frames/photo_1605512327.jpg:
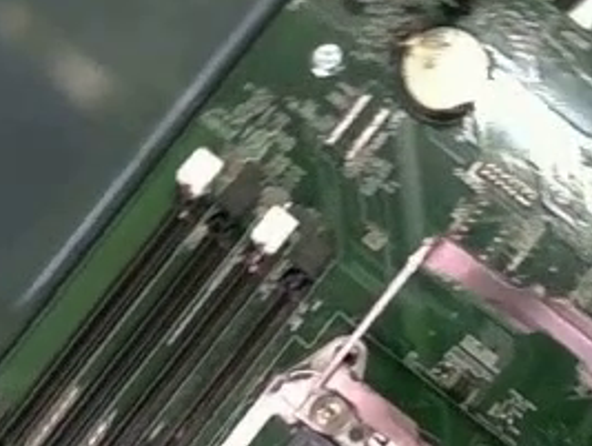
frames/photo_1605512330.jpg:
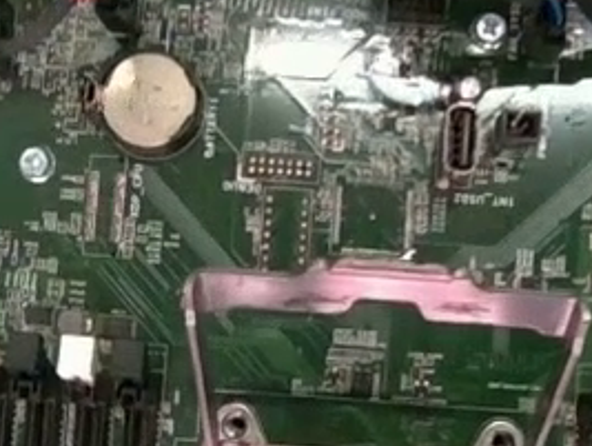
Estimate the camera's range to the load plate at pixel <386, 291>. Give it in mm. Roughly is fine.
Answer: 187
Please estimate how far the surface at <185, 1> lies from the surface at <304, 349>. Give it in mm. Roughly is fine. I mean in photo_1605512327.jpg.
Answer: 82
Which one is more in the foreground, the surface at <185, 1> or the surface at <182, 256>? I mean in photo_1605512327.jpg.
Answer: surface at <185, 1>
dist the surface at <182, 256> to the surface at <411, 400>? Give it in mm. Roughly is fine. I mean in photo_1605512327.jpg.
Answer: 63
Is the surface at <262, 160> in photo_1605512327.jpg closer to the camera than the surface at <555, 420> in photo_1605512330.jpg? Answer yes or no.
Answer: No.
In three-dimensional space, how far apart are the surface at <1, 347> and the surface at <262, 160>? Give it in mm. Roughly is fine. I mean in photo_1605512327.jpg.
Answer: 75
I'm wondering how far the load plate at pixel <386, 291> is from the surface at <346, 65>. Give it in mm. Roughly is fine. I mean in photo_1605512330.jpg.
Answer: 50
